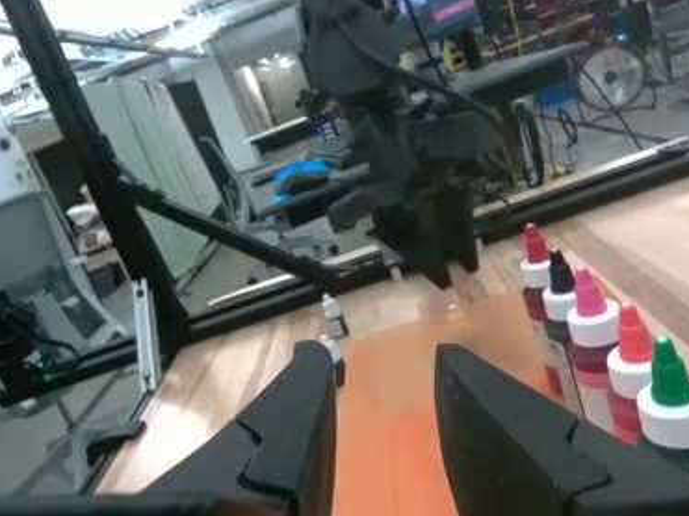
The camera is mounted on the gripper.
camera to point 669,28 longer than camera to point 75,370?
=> yep
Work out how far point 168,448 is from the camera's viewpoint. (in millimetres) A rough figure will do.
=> 555 mm
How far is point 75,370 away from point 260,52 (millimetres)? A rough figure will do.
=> 4531 mm
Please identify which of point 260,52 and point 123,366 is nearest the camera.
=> point 123,366
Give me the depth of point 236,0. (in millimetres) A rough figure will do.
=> 4849 mm
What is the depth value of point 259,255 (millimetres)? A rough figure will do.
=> 783 mm
